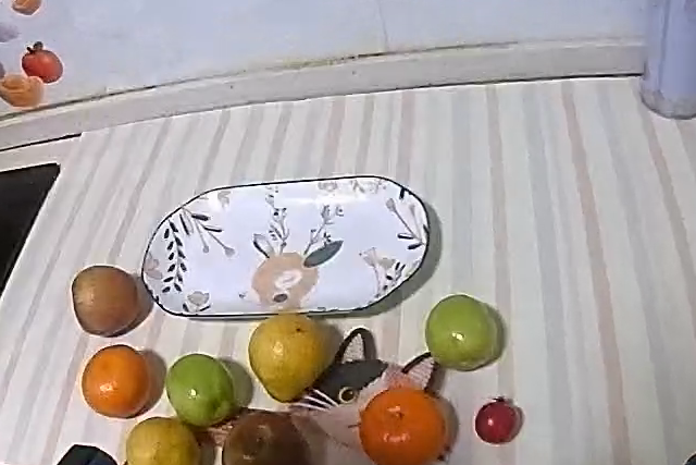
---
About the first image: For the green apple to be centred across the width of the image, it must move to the left.
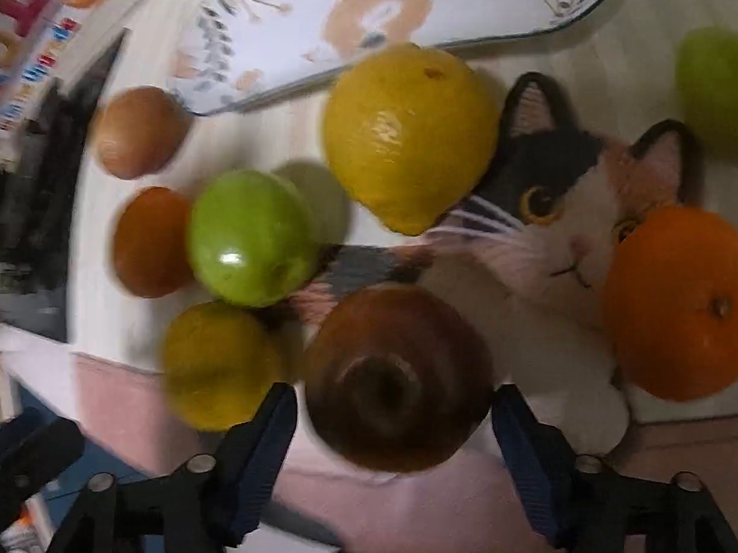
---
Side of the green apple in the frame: left.
